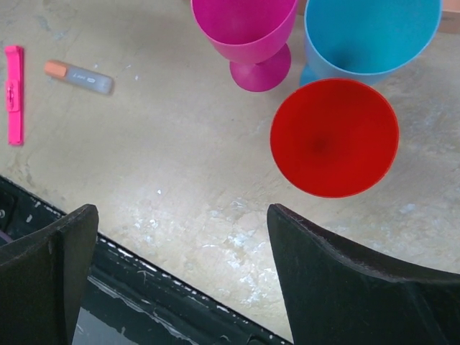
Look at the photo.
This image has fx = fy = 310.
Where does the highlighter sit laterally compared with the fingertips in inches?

The horizontal offset in the image from the tool tip to the highlighter is 6.2in to the left.

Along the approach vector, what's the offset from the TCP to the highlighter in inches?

Ignoring sideways offset, the highlighter is ahead of the fingertips along the gripper's axis by 12.7in.

